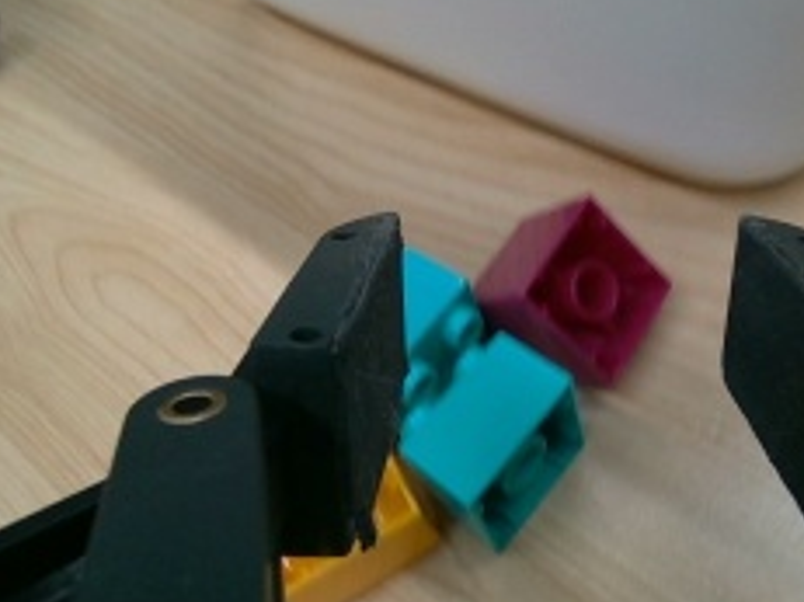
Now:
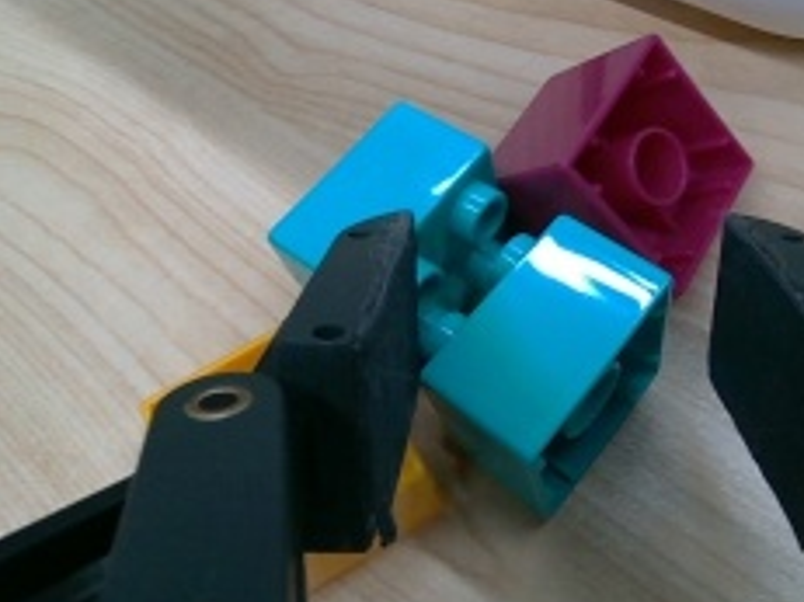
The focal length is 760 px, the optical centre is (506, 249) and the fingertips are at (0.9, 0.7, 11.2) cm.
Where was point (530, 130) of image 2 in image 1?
[500, 265]
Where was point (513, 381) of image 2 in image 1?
[461, 442]
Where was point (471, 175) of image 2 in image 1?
[457, 300]
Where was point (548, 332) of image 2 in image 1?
[493, 401]
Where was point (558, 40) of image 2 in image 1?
[534, 182]
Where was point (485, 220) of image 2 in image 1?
[467, 334]
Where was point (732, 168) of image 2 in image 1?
[655, 289]
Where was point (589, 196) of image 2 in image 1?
[539, 318]
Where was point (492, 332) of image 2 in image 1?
[452, 409]
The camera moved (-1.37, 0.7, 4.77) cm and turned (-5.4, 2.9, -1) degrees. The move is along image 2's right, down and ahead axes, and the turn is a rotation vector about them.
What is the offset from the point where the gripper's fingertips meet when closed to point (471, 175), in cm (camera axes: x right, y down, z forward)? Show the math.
Match in image 1: (457, 300)
Lens distortion: small
Without the rotation = (457, 300) rotated by (5.4, -2.9, 1) degrees = (418, 227)
Parallax in x = 418 − 471 = -53 px
Pixels from centre = 418 − 506 = -88 px
Depth = (focal length × move right − pixels from centre × move ahead) ÷ parallax = (760 × (-1.37) − (-88) × 4.77) ÷ (-53) = (-1041.2 − (-419.76)) ÷ (-53) = -621.44 ÷ (-53) = 11.7 cm
Right of the camera = (x − centre x) × depth ÷ focal length = (471 − 506) × 11.7 ÷ 760 = -0.5 cm
Down from the camera = (y − centre y) × depth ÷ focal length = (175 − 249) × 11.7 ÷ 760 = -1.1 cm
From the fingertips = (right, down, depth) − fingertips = (-0.5, -1.1, 11.7) − (0.9, 0.7, 11.2) = (-1.4, -1.8, 0.5) cm
Would the fingertips close on that exact spot? maybe
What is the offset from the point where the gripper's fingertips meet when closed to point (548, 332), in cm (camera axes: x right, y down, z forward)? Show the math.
Match in image 1: (493, 401)
Lens distortion: small
Without the rotation = (493, 401) rotated by (5.4, -2.9, 1) degrees = (453, 327)
Parallax in x = 453 − 548 = -95 px
Pixels from centre = 453 − 506 = -53 px
Depth = (focal length × move right − pixels from centre × move ahead) ÷ parallax = (760 × (-1.37) − (-53) × 4.77) ÷ (-95) = (-1041.2 − (-252.81)) ÷ (-95) = -788.39 ÷ (-95) = 8.3 cm
Right of the camera = (x − centre x) × depth ÷ focal length = (548 − 506) × 8.3 ÷ 760 = 0.5 cm
Down from the camera = (y − centre y) × depth ÷ focal length = (332 − 249) × 8.3 ÷ 760 = 0.9 cm
From the fingertips = (right, down, depth) − fingertips = (0.5, 0.9, 8.3) − (0.9, 0.7, 11.2) = (-0.4, 0.2, -2.9) cm
Would the fingertips close on that exact spot? maybe
